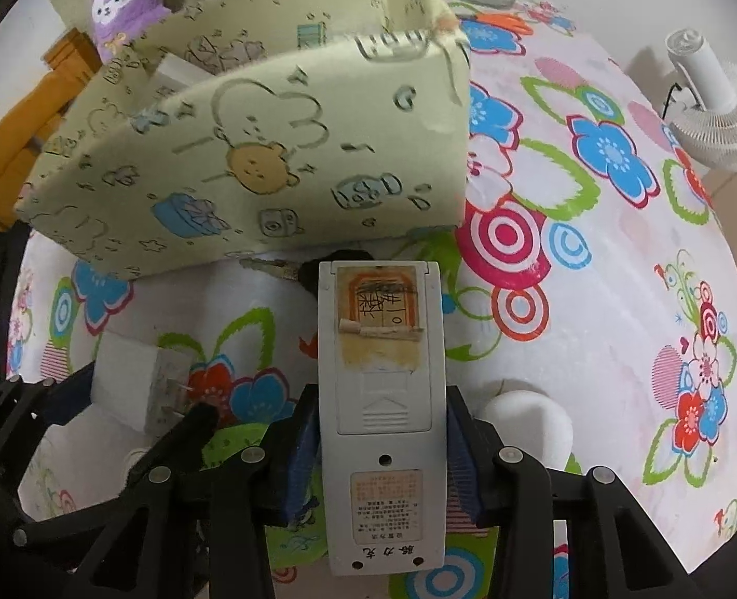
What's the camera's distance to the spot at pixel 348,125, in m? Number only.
0.077
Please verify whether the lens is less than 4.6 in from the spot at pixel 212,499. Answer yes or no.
Yes.
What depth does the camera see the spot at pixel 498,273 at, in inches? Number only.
5.6
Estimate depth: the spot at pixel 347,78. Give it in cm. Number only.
6.3
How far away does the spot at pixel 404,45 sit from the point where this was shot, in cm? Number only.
5.7
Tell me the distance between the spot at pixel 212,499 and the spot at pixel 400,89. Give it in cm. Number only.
10.7
